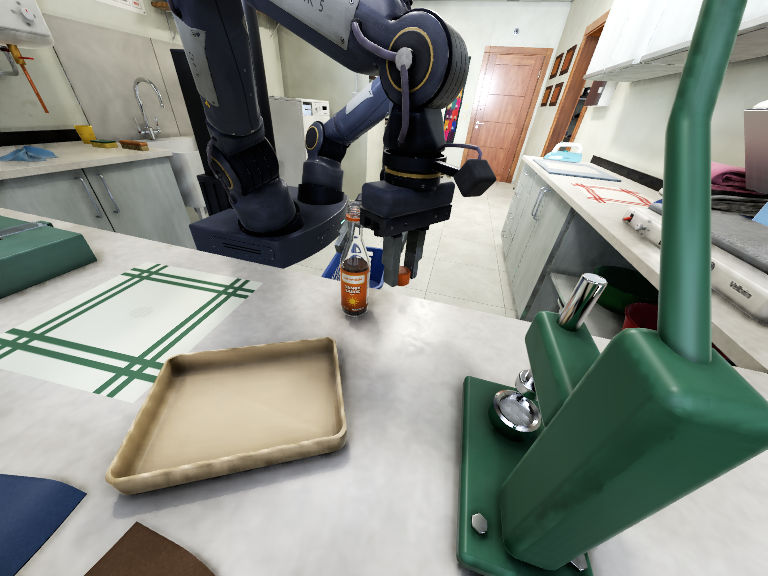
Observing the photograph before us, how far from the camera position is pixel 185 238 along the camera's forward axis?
5.889 ft

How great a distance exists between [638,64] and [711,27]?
209.6 cm

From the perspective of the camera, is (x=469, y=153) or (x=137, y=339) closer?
(x=137, y=339)

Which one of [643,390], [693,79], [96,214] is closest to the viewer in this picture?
[643,390]

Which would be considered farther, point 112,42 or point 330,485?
point 112,42

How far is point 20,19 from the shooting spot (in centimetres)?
107.3

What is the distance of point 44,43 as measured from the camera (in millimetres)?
1174

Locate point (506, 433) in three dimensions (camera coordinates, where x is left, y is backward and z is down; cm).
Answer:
(-12.6, -27.8, 15.0)

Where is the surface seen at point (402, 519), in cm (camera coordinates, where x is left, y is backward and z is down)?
(-1.6, -23.6, 20.2)

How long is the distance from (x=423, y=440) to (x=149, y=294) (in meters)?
0.504

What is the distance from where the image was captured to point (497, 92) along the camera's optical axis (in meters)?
4.956

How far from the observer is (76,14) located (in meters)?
1.491

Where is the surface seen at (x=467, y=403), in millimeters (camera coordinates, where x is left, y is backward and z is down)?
(-97, -312, 134)

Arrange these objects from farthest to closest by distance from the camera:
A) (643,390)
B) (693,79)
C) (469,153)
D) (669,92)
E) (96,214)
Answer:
1. (469,153)
2. (669,92)
3. (96,214)
4. (693,79)
5. (643,390)

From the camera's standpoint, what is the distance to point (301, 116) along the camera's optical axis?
262.8 cm

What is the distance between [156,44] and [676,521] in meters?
3.108

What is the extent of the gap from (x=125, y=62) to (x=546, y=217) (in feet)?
9.278

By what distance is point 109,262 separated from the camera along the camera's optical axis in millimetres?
540

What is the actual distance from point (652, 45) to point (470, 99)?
4469 mm

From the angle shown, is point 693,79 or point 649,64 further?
point 649,64

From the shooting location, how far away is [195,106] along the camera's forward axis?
69.3cm

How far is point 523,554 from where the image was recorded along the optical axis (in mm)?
191

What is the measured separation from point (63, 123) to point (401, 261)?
2300 millimetres
